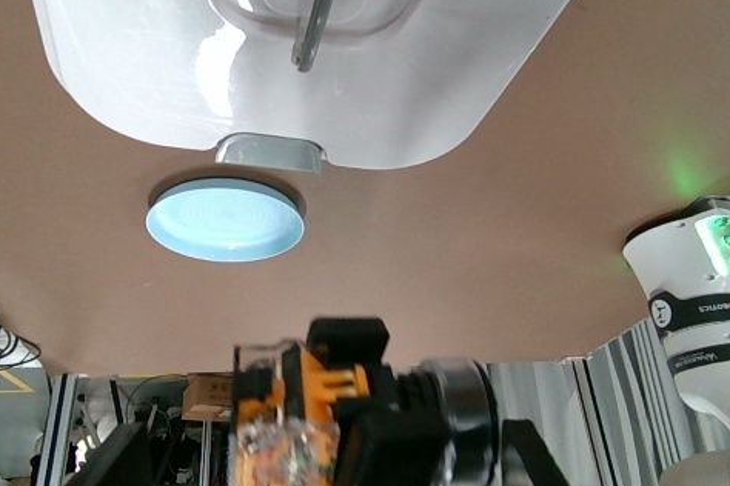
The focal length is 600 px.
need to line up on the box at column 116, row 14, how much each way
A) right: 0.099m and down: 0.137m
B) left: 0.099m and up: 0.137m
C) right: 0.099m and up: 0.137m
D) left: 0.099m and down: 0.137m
B) left: 0.099m and up: 0.137m
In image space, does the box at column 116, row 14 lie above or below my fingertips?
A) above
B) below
A) above
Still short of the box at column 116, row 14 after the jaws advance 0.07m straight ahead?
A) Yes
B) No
A) Yes
